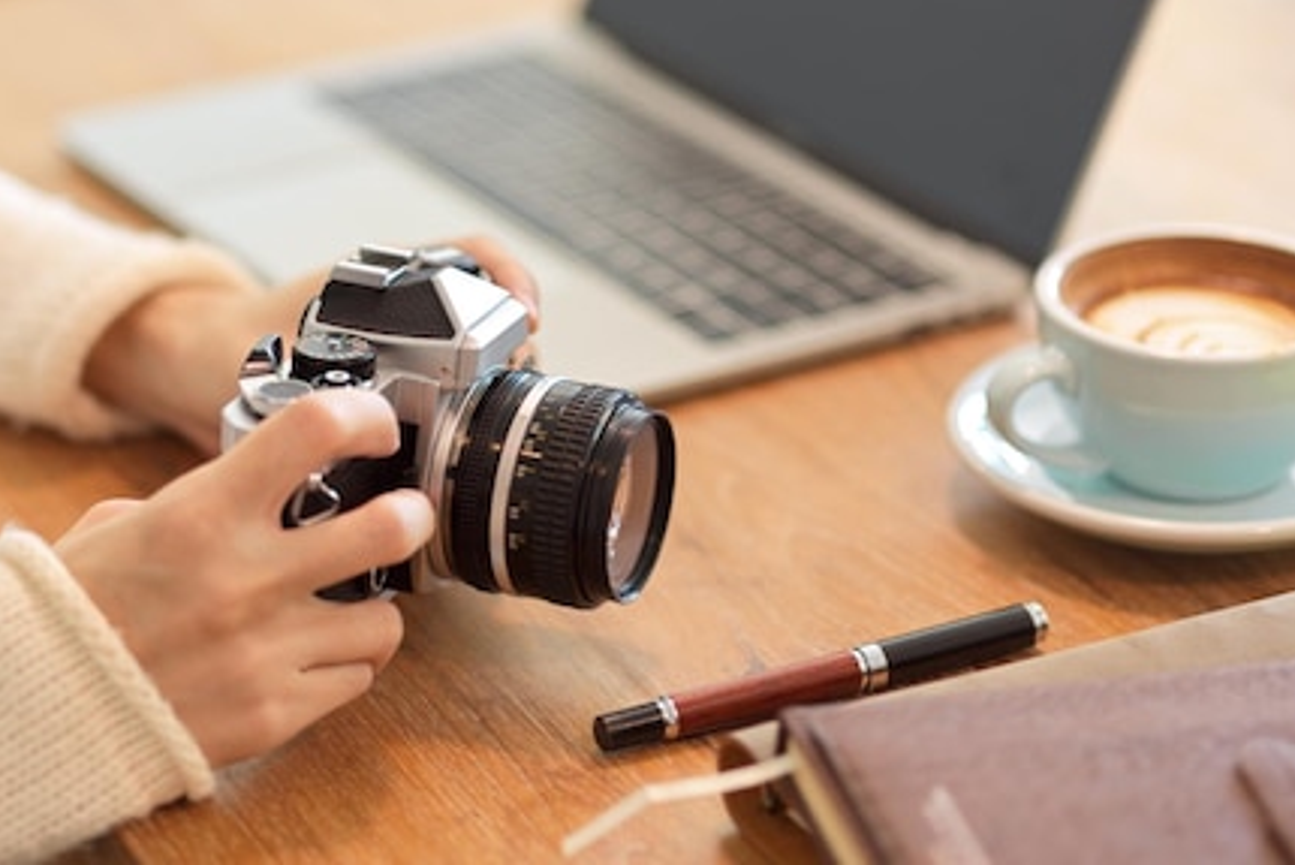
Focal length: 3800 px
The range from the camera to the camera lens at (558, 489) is 101 cm.
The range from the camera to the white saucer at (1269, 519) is 109 cm.
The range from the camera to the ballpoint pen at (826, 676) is 102 cm.
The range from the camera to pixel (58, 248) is 121 cm.
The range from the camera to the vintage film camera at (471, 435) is 102 cm.
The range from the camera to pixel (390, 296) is 103 cm.
